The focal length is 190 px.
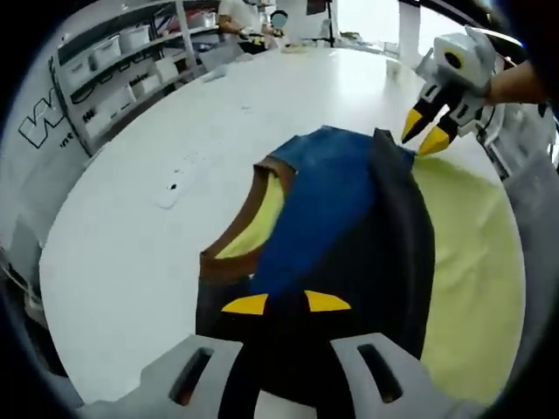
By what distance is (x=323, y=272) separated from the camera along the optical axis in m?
0.136

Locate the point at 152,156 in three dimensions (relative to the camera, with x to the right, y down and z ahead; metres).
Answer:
(-0.253, -0.103, 0.285)

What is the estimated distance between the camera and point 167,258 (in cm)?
16.1

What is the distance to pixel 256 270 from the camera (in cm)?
14.2

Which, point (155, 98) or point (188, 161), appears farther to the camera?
point (155, 98)

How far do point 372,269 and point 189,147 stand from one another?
12.44 inches

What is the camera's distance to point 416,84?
49.0cm

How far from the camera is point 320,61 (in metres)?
0.653

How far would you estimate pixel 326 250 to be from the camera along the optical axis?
14.7 cm

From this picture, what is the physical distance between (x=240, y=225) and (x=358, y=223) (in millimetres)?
109

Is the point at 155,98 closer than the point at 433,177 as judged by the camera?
No

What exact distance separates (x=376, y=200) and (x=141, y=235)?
0.275 m

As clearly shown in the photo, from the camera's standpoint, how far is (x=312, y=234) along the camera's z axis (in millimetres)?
156

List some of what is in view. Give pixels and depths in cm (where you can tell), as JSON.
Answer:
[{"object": "person", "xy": [240, 16]}, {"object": "white round table", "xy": [262, 113], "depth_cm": 31.4}]

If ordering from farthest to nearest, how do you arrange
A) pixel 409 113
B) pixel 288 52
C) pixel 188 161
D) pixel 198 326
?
pixel 288 52, pixel 188 161, pixel 409 113, pixel 198 326

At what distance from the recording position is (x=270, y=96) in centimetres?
37.3

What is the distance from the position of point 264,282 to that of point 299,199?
3.28 inches

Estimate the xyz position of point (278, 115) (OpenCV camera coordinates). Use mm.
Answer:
(-9, -169, 304)
